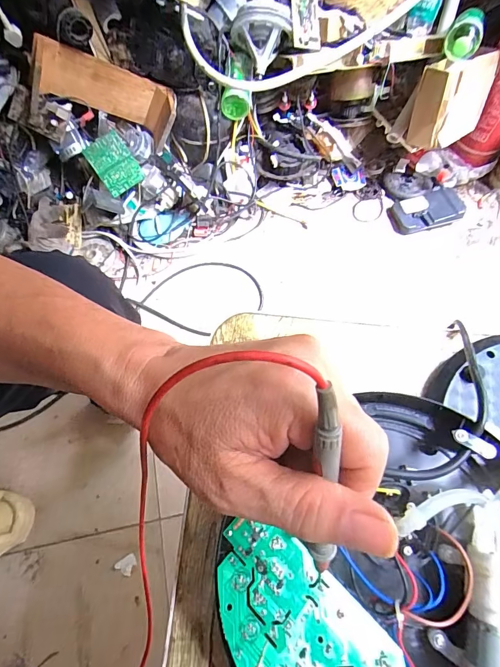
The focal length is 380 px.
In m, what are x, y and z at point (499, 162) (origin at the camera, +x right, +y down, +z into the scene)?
(0.680, -0.467, 1.027)

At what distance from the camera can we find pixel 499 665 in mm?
219

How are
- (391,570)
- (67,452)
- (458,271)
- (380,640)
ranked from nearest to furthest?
1. (380,640)
2. (391,570)
3. (67,452)
4. (458,271)

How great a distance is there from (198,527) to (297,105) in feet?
3.244

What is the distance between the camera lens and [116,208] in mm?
866

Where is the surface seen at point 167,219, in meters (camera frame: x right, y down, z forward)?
(-0.218, -0.300, 0.975)

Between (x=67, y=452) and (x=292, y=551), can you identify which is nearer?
(x=292, y=551)

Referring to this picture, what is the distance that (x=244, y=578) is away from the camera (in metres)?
0.234

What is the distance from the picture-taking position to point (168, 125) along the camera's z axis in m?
0.867

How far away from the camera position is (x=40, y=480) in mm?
739

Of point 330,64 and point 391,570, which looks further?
point 330,64

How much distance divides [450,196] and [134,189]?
825mm

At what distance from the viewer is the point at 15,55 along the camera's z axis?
0.784m

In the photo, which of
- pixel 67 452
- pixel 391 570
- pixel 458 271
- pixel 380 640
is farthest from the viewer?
pixel 458 271

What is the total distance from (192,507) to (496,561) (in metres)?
0.202

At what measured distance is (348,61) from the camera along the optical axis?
2.775 feet

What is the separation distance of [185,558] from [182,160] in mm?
962

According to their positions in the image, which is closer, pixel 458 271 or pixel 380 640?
pixel 380 640

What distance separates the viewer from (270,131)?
1002 millimetres

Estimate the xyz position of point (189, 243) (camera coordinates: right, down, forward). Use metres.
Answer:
(-0.158, -0.235, 0.965)

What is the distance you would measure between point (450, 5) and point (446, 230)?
512mm

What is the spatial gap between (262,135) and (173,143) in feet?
0.804

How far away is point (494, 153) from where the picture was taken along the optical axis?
3.338 ft
